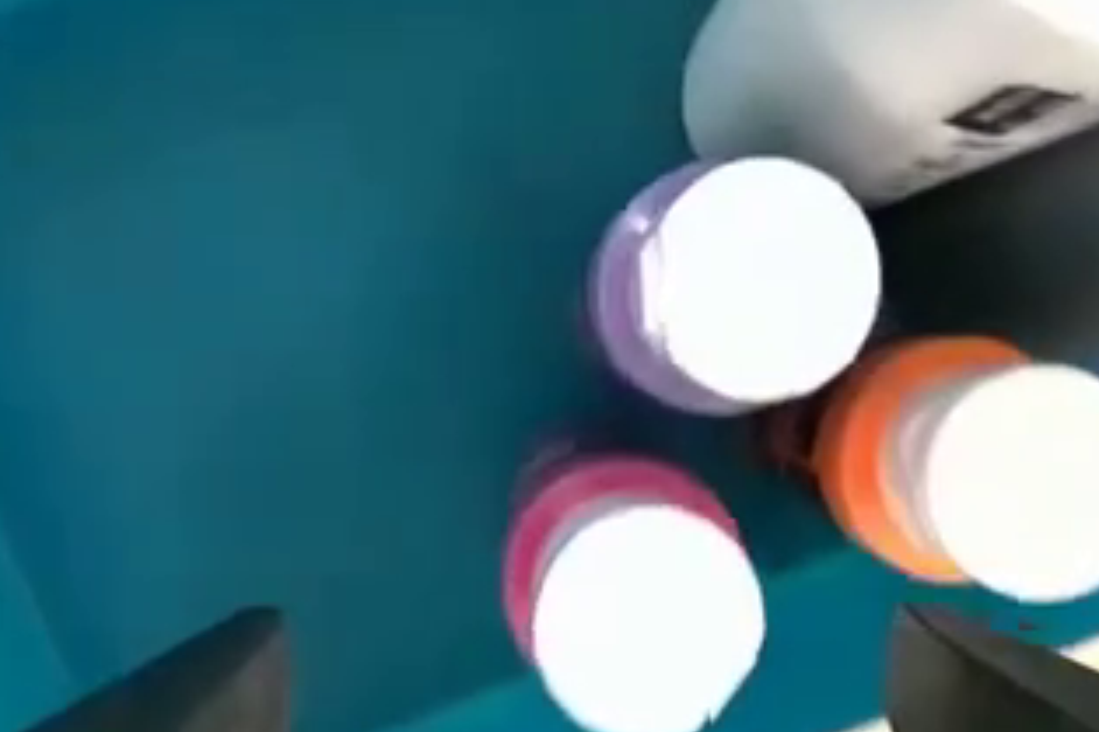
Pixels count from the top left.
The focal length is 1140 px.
Tell me the width of the white cap at [649, 593] in the real world.
1: 0.03 m 2: 0.05 m 3: 0.10 m
Answer: 1: 0.03 m
